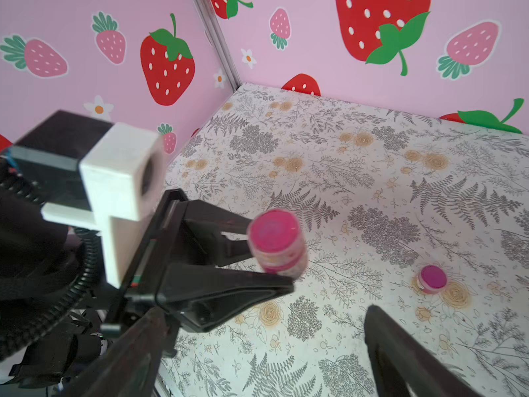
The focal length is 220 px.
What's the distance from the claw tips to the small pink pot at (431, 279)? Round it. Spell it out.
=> Thirty-four centimetres.
